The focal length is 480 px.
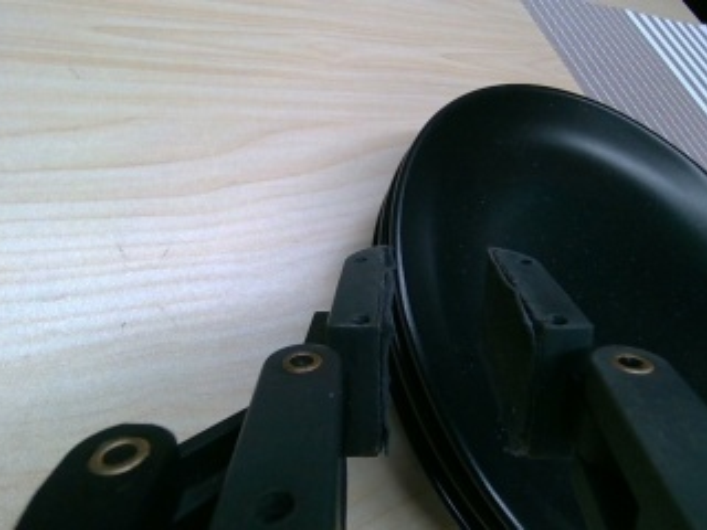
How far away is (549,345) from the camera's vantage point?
0.245 feet

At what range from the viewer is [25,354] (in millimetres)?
138

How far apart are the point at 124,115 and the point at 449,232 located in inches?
5.06

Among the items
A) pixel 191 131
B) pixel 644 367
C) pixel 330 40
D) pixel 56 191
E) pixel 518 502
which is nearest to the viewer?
pixel 644 367

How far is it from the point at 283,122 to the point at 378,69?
7.3cm

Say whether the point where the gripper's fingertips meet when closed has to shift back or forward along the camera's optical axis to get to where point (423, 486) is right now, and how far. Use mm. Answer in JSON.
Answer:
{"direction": "forward", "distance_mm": 44}

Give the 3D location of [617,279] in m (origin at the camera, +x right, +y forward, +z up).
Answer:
(0.123, 0.213, -0.007)

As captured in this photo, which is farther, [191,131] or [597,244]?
[597,244]

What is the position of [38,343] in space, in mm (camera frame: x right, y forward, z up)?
(-87, 141, -22)

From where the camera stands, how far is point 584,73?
13.33 inches

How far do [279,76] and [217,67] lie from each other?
27 millimetres

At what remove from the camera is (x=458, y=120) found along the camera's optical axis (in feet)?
0.642

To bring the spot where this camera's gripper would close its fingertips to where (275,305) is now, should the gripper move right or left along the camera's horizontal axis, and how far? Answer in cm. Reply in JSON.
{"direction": "left", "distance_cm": 4.7}

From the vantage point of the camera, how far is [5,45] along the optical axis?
183mm

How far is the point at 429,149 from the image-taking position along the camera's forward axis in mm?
183

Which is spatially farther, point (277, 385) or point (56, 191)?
point (56, 191)

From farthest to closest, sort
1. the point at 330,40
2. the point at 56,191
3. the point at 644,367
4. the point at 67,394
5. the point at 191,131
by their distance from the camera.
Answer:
the point at 330,40
the point at 191,131
the point at 56,191
the point at 67,394
the point at 644,367

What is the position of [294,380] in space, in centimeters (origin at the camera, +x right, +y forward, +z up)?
(-0.8, 6.9, -1.6)

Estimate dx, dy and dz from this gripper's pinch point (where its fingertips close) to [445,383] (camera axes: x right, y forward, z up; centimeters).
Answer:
(0.2, 0.0, -2.1)

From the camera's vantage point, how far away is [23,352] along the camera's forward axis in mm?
139

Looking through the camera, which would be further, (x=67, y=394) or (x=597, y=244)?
(x=597, y=244)

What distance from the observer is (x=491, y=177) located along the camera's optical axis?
0.204m

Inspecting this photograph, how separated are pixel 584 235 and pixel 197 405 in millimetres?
179

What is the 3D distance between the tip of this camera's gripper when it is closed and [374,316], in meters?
0.037

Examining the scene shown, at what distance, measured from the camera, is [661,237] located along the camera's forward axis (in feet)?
0.739

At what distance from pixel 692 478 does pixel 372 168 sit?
18.5 centimetres

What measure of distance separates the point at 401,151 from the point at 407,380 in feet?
0.466
